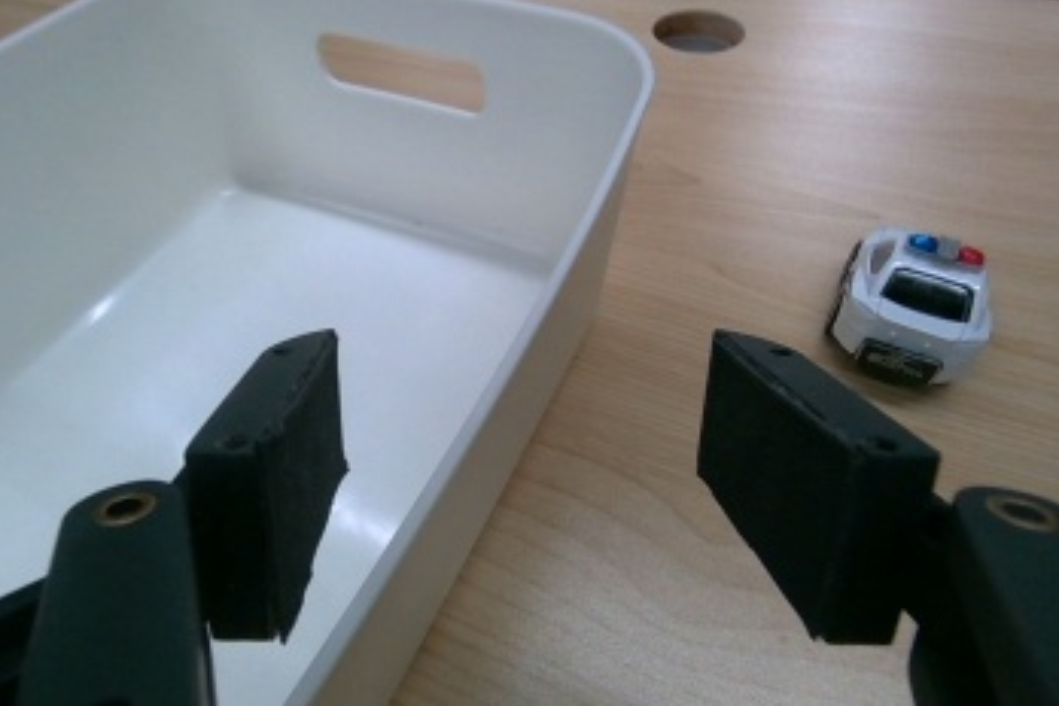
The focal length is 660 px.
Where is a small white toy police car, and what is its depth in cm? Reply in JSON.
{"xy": [911, 321], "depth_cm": 19.9}
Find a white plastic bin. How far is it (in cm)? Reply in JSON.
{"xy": [135, 202], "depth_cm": 27.0}
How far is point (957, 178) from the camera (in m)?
0.28
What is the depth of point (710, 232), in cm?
26.8
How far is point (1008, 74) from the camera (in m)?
0.32
